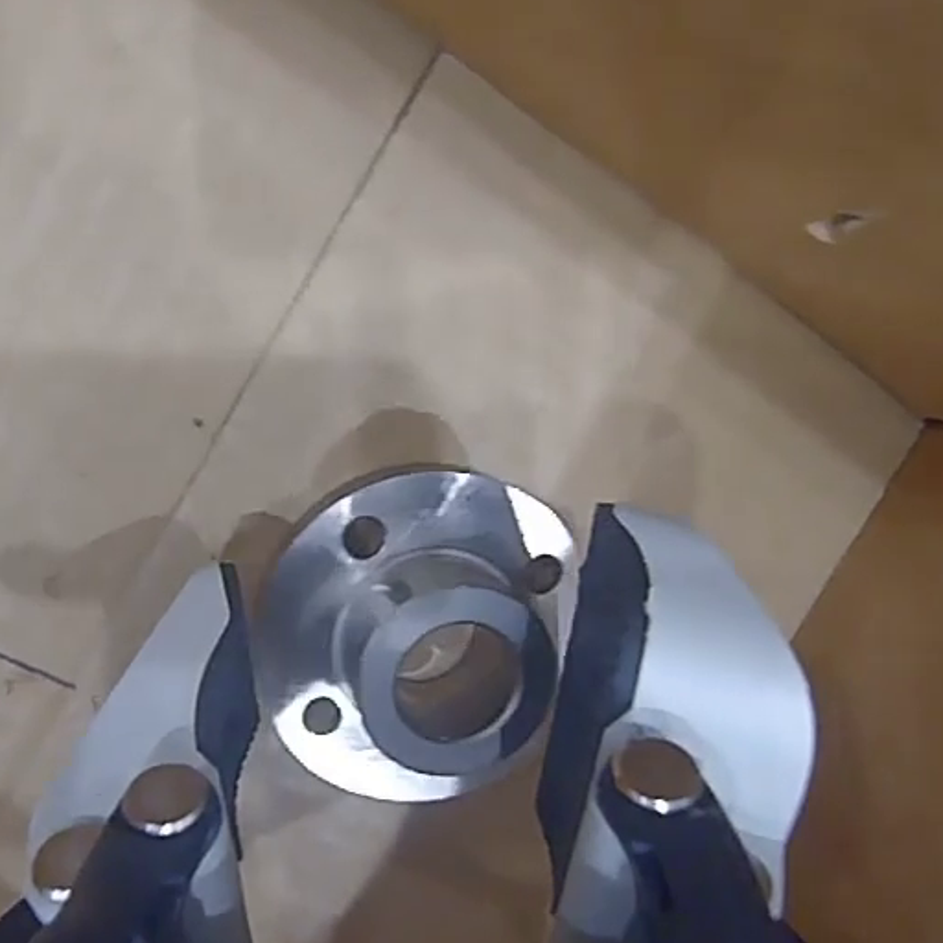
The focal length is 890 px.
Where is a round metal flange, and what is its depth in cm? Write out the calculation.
Position in the image: (409, 662)
Edge pixels: (388, 800), (427, 471)
Span in the image = √((427 - 388)² + (800 - 471)²) = 331 px
Physical span ≈ 5.7 cm
Depth = focal length × physical span / span in the image = 890 × 5.7 / 331 = 15.3 cm
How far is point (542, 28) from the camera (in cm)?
10.4
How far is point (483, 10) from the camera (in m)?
0.11
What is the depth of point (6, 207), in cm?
12.1
